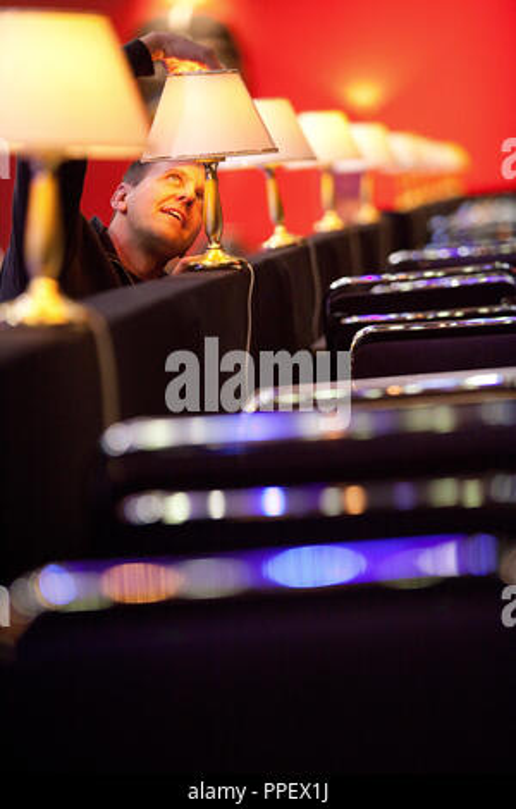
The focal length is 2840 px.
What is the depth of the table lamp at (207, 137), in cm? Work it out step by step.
Edges: (243, 82), (186, 267)
Physical span ~ 38.6 cm
Apparent span = sqrt((243 - 186)**2 + (267 - 82)**2) = 194 px
Distance = focal length * physical span / apparent span = 2840 * 38.6 / 194 = 565.1 cm
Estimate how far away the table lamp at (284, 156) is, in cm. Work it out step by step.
Edges: (281, 98), (265, 248)
Physical span ~ 38.4 cm
Apparent span = sqrt((281 - 265)**2 + (248 - 98)**2) = 151 px
Distance = focal length * physical span / apparent span = 2840 * 38.4 / 151 = 722.2 cm
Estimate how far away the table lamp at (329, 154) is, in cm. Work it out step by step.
Edges: (321, 110), (339, 229)
Physical span ~ 38.0 cm
Apparent span = sqrt((339 - 321)**2 + (229 - 110)**2) = 120 px
Distance = focal length * physical span / apparent span = 2840 * 38.0 / 120 = 899.3 cm
